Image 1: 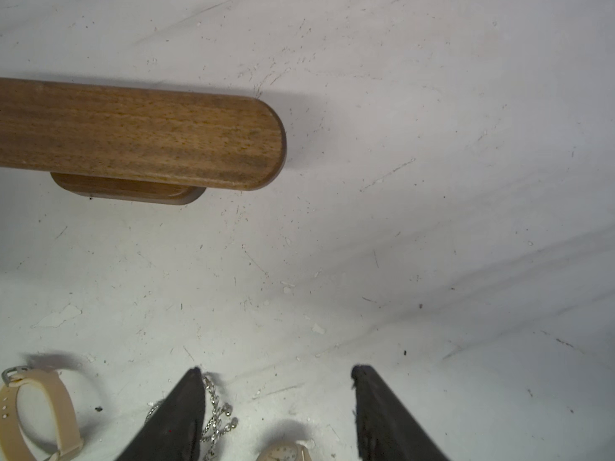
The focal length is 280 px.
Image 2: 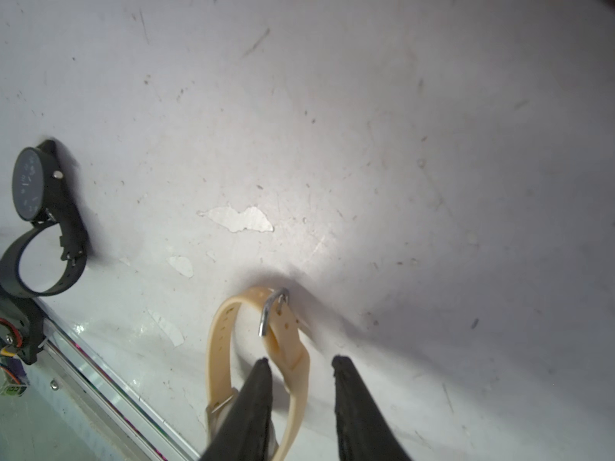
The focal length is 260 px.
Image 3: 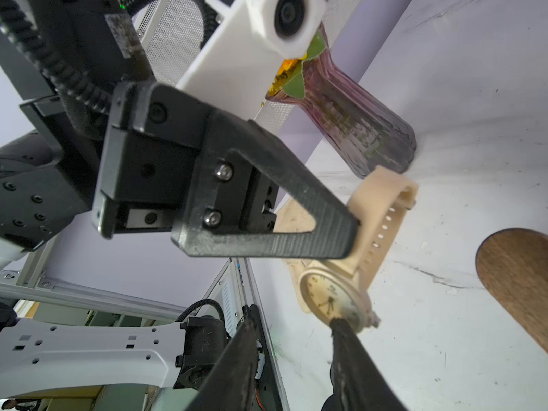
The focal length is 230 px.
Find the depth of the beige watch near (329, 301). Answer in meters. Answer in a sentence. That's 0.093 m.
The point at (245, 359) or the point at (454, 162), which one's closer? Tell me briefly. Closer: the point at (245, 359)
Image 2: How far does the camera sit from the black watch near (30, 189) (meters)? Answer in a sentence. The black watch near (30, 189) sits about 0.143 m away.
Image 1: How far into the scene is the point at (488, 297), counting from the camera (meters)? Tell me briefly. 0.235 m, roughly.
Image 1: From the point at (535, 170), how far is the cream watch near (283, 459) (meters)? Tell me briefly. About 0.285 m, straight-line.
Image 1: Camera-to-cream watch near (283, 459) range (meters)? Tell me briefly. 0.190 m or so.
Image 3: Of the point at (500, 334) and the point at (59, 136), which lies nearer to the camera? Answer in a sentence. The point at (59, 136) sits closer.
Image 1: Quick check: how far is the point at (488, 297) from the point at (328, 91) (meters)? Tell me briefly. approx 0.204 m
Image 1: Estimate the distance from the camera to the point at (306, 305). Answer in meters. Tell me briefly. Close to 0.223 m.
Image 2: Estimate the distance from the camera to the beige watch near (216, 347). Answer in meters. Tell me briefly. Roughly 0.127 m.
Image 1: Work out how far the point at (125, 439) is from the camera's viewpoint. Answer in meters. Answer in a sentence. I'd estimate 0.197 m.
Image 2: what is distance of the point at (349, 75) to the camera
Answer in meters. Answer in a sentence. It's roughly 0.084 m from the lens.
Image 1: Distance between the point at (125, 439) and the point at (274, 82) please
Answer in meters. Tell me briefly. About 0.292 m apart.
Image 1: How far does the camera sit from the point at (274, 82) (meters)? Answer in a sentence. I'd estimate 0.252 m.
